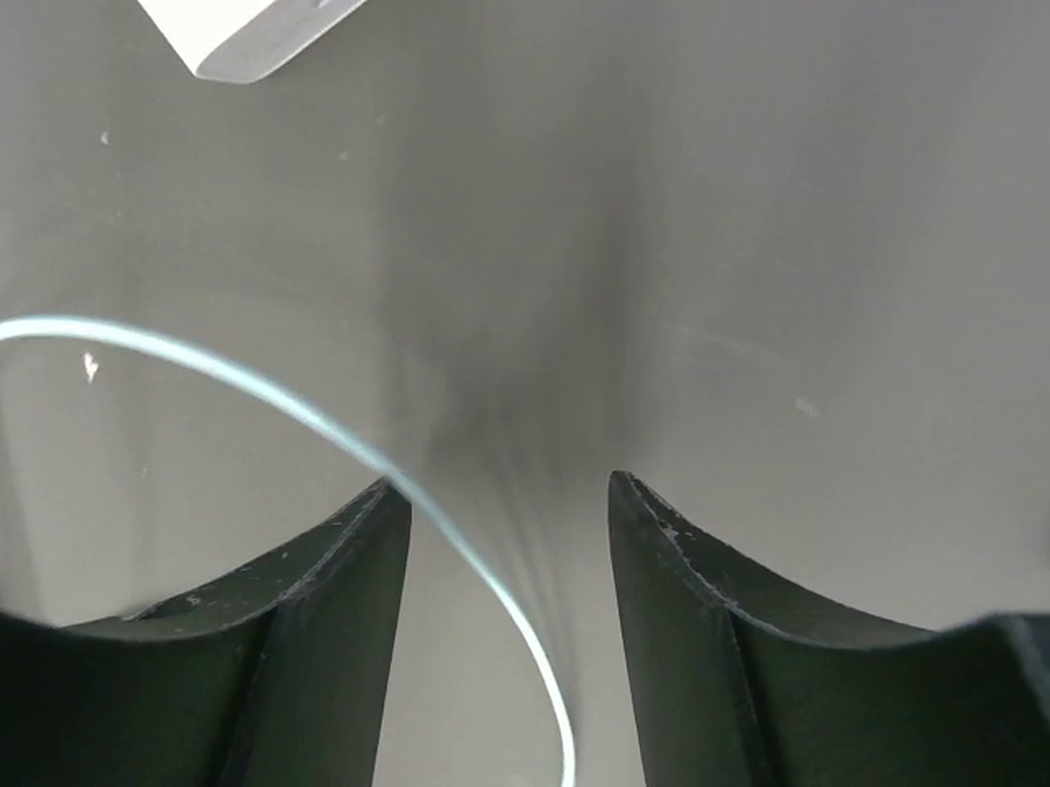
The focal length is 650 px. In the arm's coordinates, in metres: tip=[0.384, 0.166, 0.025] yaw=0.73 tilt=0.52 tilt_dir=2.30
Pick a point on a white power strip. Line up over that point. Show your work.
White power strip: at (235, 41)
Where the gripper would land: (509, 471)
Offset right in the image ≈ -0.041 m
Offset up in the image ≈ 0.088 m
Image right, in the arm's axes = (cos(yaw), sin(yaw)) = (cos(0.73), sin(0.73)) = (0.745, 0.667)
Image up, in the arm's axes = (-sin(yaw), cos(yaw)) = (-0.667, 0.745)
Move = offset right * image right + offset up * image up = -0.041 * (0.745, 0.667) + 0.088 * (-0.667, 0.745) = (-0.089, 0.038) m
Target = tip + move = (0.384, 0.166) + (-0.089, 0.038) = (0.295, 0.204) m
Distance to move = sqrt((-0.089)^2 + 0.038^2) = 0.097 m
Already lined up (within 0.02 m)? 0.097 >= 0.02, so no
